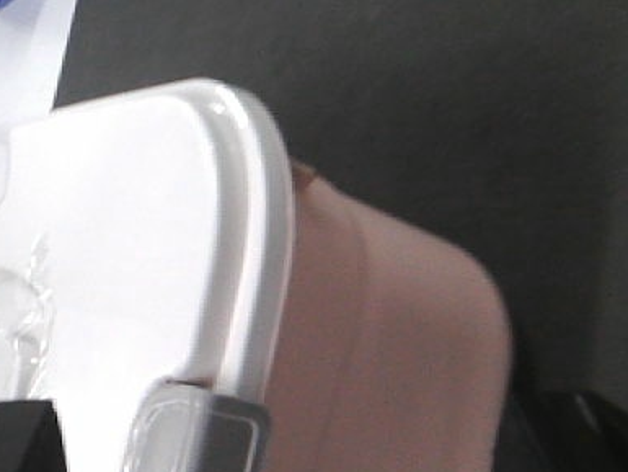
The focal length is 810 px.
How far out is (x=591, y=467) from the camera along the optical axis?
0.316 ft

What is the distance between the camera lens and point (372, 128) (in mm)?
380

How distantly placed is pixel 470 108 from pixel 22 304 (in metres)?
0.192

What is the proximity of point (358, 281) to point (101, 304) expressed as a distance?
7.5 cm

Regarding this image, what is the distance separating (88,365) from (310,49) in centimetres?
27.6

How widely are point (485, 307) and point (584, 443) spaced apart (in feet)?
0.618

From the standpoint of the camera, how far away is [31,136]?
307mm

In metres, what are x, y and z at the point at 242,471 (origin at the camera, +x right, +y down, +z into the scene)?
(-0.013, 0.042, 0.144)

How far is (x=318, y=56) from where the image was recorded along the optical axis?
1.399 ft

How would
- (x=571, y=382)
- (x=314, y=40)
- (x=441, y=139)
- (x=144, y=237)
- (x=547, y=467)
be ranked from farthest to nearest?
(x=314, y=40) → (x=441, y=139) → (x=571, y=382) → (x=144, y=237) → (x=547, y=467)

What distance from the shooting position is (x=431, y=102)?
1.159 ft

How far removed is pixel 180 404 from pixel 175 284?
3.0cm

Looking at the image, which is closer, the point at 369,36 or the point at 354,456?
the point at 354,456

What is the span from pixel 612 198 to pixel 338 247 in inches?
4.05

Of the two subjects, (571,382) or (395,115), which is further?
(395,115)

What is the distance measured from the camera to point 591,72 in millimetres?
294

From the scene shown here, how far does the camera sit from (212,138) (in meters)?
0.192

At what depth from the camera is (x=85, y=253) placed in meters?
0.230

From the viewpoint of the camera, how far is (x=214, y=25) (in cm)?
51.9

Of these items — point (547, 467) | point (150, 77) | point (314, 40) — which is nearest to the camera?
point (547, 467)

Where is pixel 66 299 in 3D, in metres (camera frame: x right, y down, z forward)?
(-0.071, 0.018, 0.228)

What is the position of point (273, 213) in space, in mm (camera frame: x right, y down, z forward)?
(-9, -5, 172)

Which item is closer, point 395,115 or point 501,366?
point 501,366
